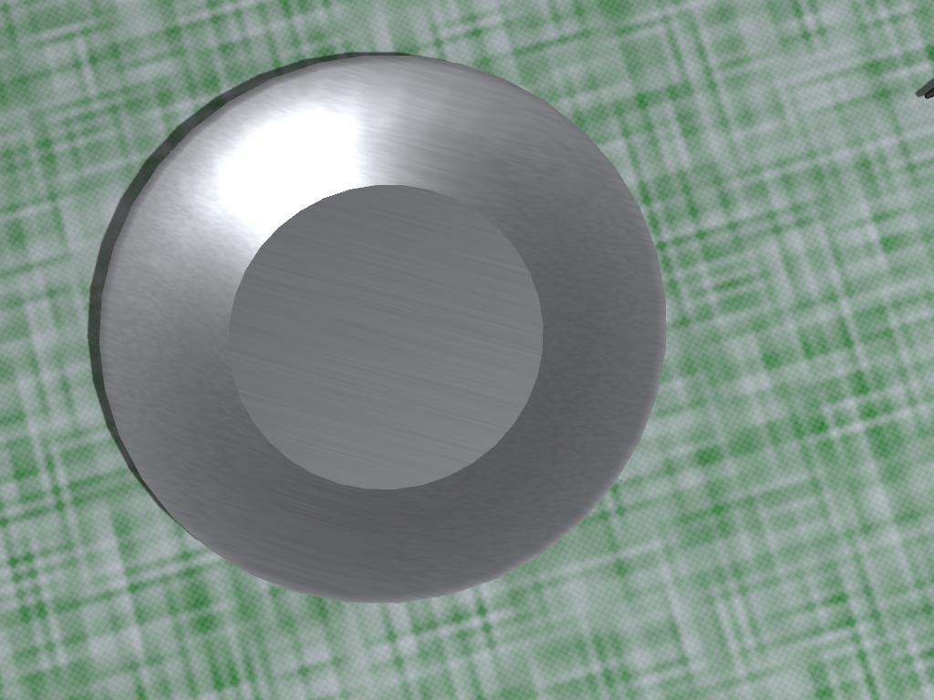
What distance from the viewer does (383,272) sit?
806 millimetres

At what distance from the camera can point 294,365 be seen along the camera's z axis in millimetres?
799

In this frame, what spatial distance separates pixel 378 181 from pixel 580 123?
0.07 m

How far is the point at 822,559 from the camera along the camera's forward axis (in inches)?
30.77

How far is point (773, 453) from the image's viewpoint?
0.79 m

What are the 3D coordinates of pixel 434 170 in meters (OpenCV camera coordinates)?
(-0.011, -0.058, 0.811)

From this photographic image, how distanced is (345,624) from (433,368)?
3.39 inches

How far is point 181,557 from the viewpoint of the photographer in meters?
0.79

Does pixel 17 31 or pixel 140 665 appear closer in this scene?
pixel 140 665

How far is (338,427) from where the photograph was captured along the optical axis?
794mm

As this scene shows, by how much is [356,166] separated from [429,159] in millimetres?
24

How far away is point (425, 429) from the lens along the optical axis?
31.20 inches

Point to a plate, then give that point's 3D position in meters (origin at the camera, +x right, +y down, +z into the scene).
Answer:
(382,329), at (-0.027, -0.007, 0.801)

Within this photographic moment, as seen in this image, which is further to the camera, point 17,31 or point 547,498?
point 17,31

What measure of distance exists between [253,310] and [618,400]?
0.402 feet

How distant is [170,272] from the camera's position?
799mm

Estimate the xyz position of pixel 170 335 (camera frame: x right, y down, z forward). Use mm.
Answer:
(-95, -5, 795)
